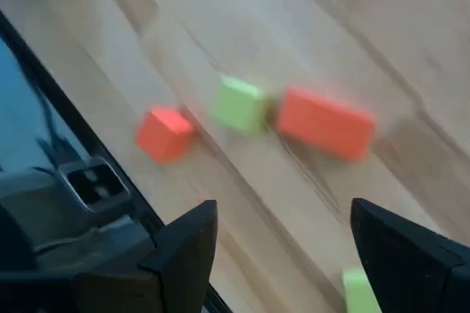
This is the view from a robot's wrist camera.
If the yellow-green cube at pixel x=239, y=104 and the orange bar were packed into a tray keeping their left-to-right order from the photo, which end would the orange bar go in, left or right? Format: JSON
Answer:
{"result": "right"}
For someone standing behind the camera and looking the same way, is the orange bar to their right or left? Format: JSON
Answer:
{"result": "right"}
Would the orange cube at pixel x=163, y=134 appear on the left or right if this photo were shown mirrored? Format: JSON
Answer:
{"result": "right"}
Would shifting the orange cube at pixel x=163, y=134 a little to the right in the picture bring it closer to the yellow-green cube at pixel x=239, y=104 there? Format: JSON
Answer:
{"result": "yes"}
